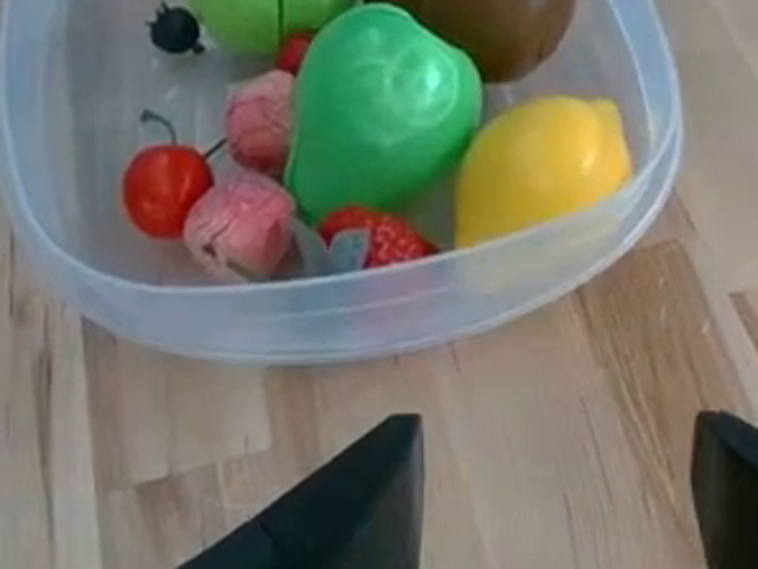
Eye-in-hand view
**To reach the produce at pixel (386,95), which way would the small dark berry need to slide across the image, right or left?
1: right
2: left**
1

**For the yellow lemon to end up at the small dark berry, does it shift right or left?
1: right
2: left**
2

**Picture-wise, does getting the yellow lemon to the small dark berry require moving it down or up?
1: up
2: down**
1

